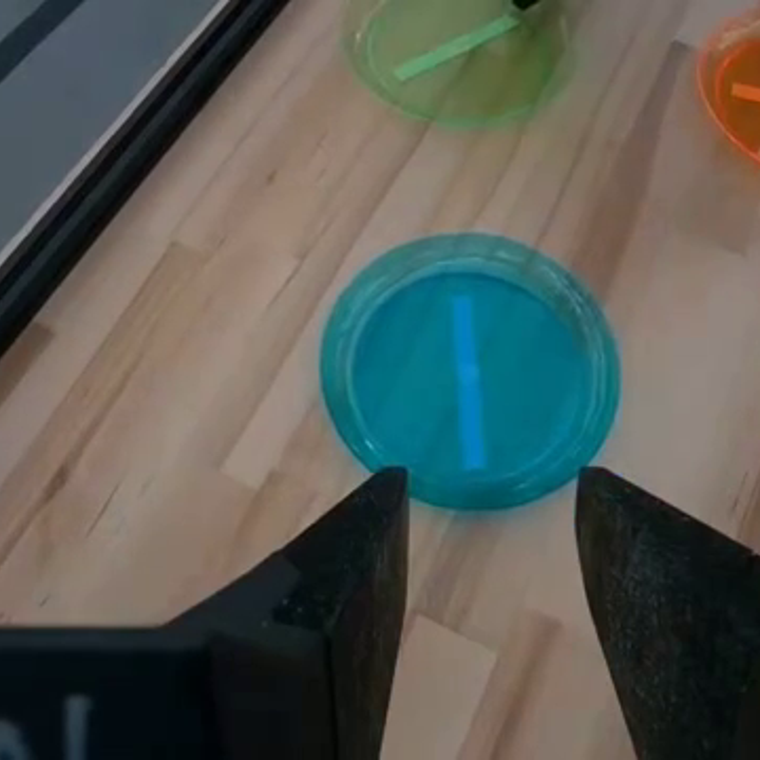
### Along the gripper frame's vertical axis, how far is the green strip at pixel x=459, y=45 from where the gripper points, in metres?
The gripper should go 0.116 metres up.

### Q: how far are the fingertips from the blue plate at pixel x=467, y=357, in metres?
0.266 metres.

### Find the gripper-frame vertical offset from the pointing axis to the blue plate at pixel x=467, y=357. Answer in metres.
Move the gripper 0.057 metres down.

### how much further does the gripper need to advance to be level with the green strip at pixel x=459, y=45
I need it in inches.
I'd say 16.4 inches.

